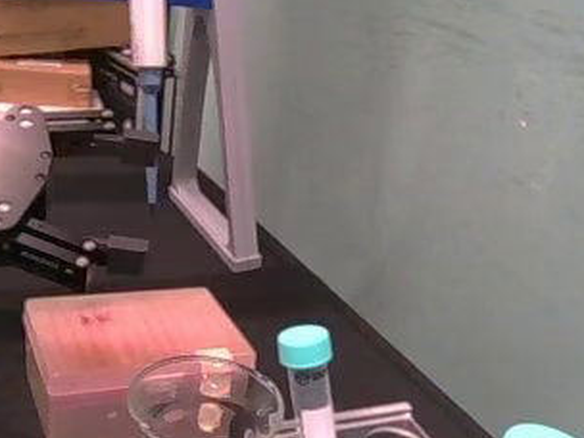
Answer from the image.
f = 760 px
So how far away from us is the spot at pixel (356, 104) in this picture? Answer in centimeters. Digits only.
122.6
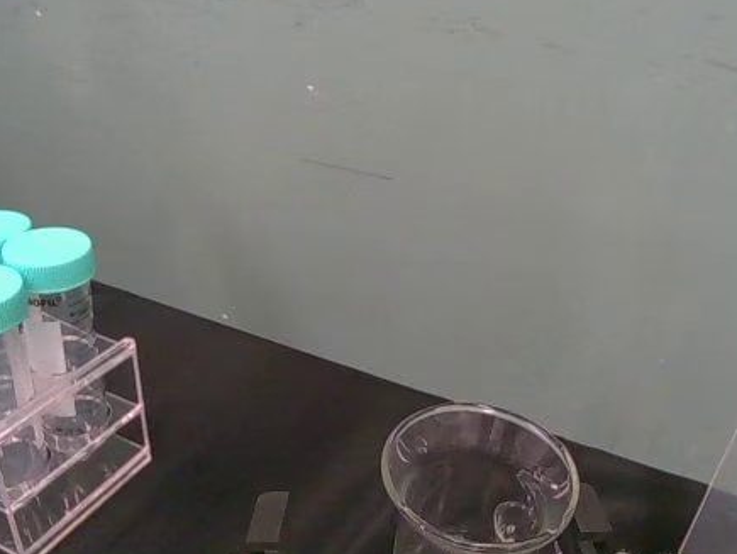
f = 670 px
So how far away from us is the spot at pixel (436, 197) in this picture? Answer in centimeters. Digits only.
75.6
